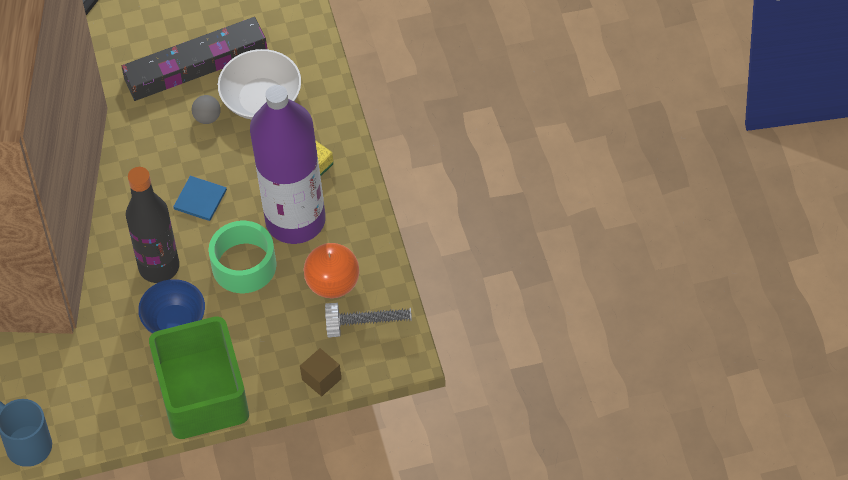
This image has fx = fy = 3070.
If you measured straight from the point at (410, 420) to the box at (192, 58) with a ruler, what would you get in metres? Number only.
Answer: 0.79
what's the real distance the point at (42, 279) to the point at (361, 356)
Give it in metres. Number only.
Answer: 0.46
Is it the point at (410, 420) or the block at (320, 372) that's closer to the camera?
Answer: block at (320, 372)
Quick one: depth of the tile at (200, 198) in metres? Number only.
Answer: 4.47
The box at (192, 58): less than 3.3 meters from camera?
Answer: no
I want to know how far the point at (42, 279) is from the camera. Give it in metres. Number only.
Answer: 4.25
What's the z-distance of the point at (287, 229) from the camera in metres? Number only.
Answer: 4.40
